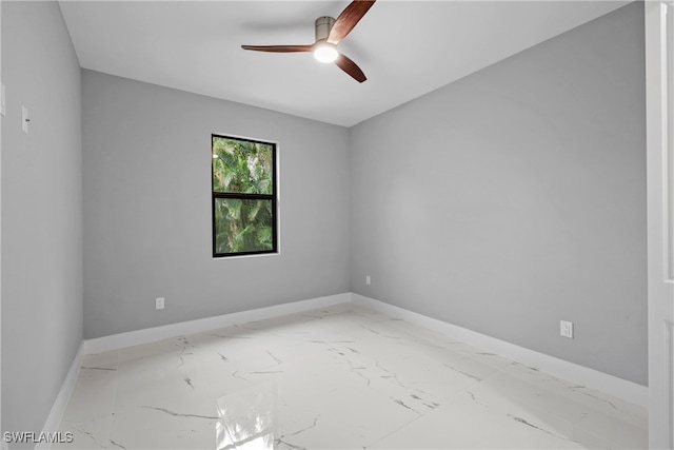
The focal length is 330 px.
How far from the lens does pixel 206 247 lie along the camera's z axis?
11.5ft

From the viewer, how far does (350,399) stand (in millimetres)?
2154

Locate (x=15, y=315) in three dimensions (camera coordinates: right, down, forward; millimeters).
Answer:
(-1283, 361, 1336)

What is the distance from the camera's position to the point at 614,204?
2.19 m

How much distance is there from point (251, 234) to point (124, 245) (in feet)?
4.30

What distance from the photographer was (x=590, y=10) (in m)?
2.16

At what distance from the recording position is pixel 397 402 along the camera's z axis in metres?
2.13

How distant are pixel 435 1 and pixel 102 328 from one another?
3.64m

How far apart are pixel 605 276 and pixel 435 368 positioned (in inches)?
52.5

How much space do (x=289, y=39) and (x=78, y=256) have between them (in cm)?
238

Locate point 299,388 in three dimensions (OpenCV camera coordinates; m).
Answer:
(-0.26, 1.13, 2.31)

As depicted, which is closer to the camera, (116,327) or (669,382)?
(669,382)

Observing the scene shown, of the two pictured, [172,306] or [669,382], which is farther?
[172,306]

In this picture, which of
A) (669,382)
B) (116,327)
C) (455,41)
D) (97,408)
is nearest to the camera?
(669,382)

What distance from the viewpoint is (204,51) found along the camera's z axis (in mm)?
2609

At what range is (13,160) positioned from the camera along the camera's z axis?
4.37 feet

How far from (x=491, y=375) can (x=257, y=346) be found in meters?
1.96

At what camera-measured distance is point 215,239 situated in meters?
3.68

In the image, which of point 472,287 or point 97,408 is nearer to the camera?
point 97,408

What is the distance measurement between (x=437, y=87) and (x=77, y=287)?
3.65 meters

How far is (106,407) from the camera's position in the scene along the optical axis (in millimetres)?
2074

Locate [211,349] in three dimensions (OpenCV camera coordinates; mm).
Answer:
(-1123, 1109, 2988)

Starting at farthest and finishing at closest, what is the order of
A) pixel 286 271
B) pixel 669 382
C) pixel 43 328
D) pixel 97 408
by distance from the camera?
pixel 286 271 > pixel 97 408 > pixel 43 328 > pixel 669 382
